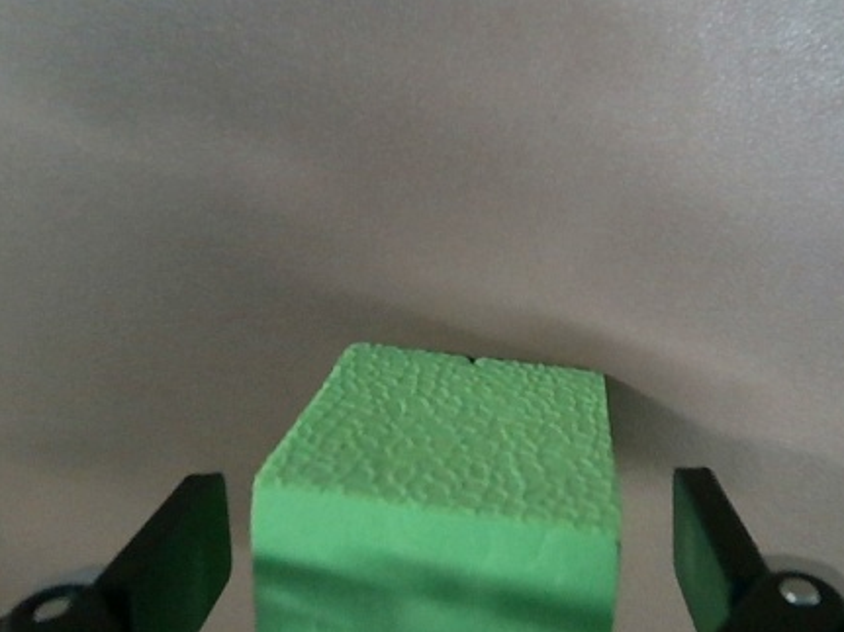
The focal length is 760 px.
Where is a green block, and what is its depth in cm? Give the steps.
Location: (439, 496)
Edges: (253, 507), (617, 507)
Size in pixels = 617 - 253 = 364 px
Actual size: about 5.9 cm
Distance from the camera = focal length * actual size / size in pixels = 760 * 5.9 / 364 = 12.3 cm
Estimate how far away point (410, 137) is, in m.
0.165
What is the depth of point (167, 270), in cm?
17.7
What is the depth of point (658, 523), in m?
0.180
